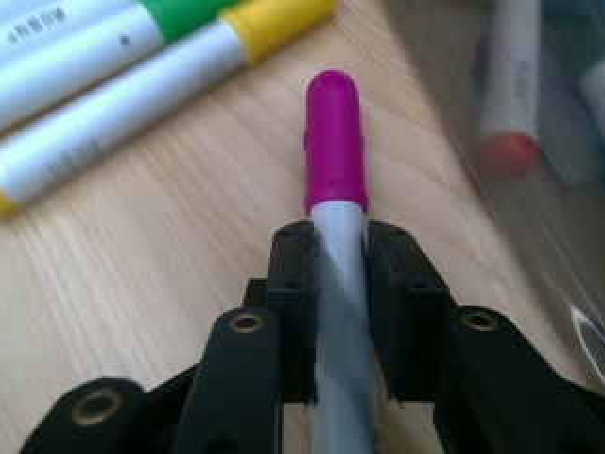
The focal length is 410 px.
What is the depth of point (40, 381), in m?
0.100
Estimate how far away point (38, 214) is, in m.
0.117
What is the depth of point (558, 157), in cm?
12.9
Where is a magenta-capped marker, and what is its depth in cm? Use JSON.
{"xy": [331, 137], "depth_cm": 9.7}
